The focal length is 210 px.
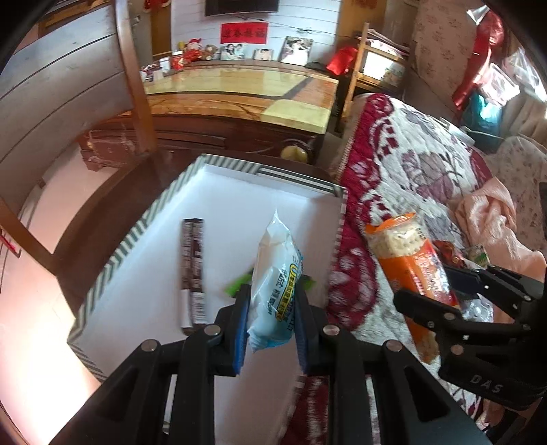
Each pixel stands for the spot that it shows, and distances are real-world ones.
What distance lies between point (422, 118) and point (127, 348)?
0.816 meters

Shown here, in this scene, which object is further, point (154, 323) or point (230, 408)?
point (154, 323)

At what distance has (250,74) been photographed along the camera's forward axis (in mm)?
803

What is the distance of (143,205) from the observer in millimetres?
285

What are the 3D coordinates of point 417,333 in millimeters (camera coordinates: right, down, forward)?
(106, 70, 112)

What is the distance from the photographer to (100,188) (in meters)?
0.300

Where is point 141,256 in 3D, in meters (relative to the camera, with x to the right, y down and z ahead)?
(-0.160, 0.025, 0.223)

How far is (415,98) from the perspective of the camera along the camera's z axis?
86.2 centimetres

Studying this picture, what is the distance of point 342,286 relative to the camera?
23.9 centimetres

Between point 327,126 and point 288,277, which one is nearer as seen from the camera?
point 288,277

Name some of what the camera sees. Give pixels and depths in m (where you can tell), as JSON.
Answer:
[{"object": "wooden cabinet", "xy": [239, 99], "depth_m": 0.529}, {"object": "green-edged packet", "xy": [236, 285]}, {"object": "dark brown stick packet", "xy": [192, 270], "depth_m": 0.214}, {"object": "pink cloth", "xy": [492, 219]}]

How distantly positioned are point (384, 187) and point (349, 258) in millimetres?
196

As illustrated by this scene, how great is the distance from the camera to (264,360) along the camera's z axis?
0.560 feet

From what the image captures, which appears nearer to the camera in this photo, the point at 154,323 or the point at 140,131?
the point at 154,323

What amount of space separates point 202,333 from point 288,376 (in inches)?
5.29

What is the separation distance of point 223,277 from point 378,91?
1.475 metres

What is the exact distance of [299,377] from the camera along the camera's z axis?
0.136m

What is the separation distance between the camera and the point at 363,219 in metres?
0.305
